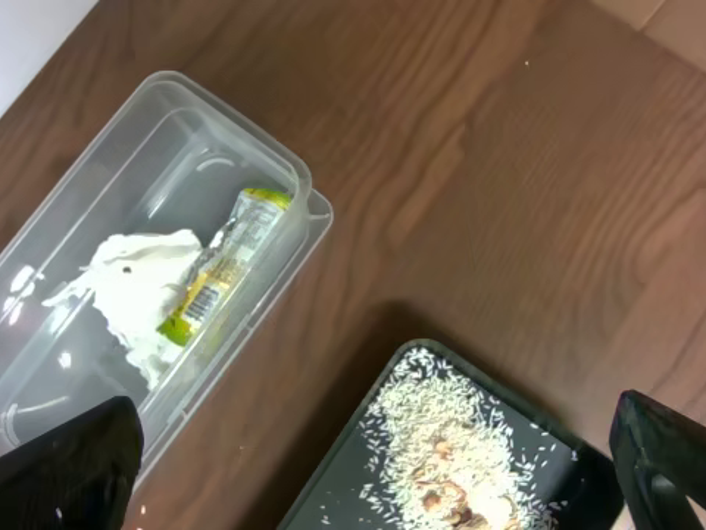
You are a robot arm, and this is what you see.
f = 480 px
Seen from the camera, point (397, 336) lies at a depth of 15.1 inches.
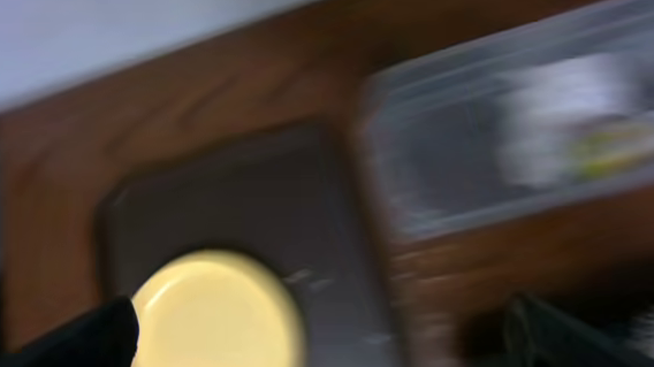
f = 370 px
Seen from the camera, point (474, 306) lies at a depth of 14.1 inches.
